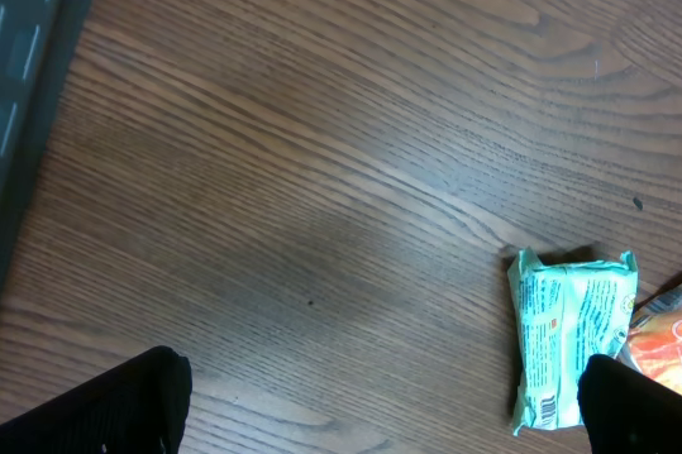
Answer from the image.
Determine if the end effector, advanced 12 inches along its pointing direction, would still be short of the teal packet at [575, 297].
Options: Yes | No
No

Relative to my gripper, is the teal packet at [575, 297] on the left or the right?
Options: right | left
right

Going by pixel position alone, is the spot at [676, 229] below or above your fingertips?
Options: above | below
above

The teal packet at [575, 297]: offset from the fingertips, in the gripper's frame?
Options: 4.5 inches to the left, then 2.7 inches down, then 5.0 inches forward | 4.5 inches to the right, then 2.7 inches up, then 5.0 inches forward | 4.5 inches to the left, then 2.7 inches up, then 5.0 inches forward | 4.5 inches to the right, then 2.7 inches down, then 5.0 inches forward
4.5 inches to the right, then 2.7 inches down, then 5.0 inches forward

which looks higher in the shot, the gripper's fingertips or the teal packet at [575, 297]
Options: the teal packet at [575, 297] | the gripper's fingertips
the teal packet at [575, 297]

